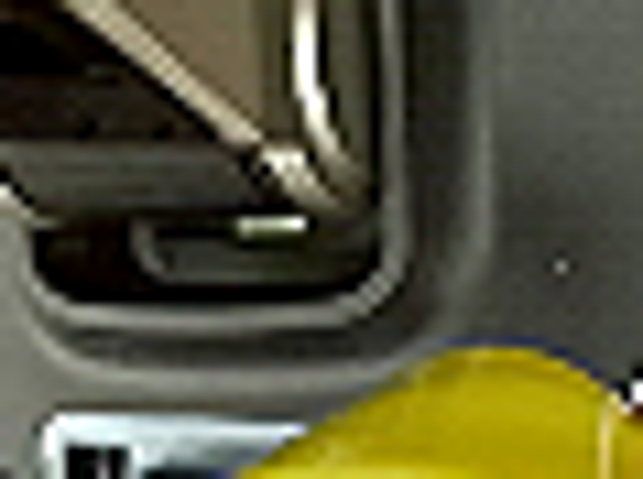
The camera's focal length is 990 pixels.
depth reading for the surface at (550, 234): 40.8 centimeters
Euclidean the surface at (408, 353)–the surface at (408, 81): 11.8 centimeters
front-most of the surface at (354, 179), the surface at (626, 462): the surface at (626, 462)
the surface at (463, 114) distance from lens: 42.3 centimeters
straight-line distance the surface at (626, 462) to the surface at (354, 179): 27.8 centimeters
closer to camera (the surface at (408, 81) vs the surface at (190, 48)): the surface at (190, 48)
